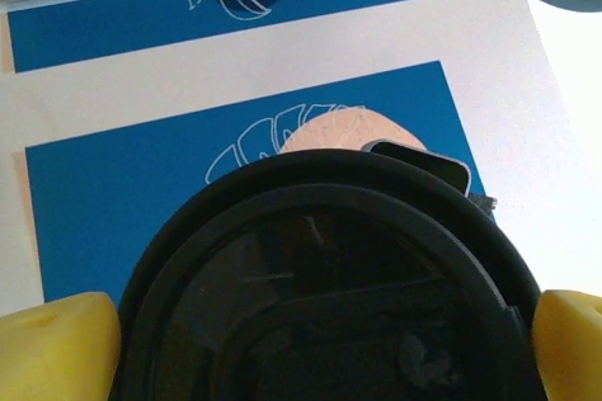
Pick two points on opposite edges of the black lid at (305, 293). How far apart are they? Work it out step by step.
Real span ≈ 7.8 cm
Endpoints: (125, 293), (539, 293)
Apparent span = 539 − 125 = 414 px
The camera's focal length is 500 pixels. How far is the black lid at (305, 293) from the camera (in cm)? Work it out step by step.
Distance from the camera = focal length × real span / apparent span = 500 × 7.8 / 414 = 9.4 cm
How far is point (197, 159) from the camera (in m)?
0.701
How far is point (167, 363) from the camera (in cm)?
8.6
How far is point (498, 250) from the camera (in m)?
0.093
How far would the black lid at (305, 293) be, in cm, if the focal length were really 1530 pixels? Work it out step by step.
Distance from the camera = focal length × real span / apparent span = 1530 × 7.8 / 414 = 28.8 cm
